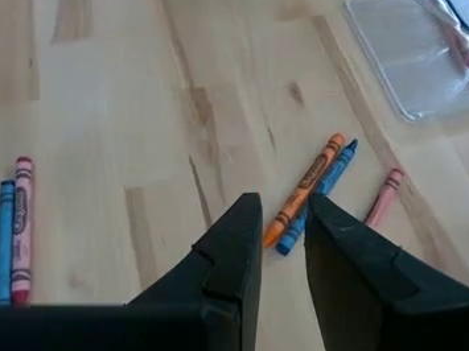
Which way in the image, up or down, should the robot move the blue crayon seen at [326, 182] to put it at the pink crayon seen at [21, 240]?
down

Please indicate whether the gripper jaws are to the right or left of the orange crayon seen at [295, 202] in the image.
left

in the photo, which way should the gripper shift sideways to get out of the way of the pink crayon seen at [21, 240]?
right

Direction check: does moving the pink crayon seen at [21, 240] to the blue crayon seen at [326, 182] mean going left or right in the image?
right

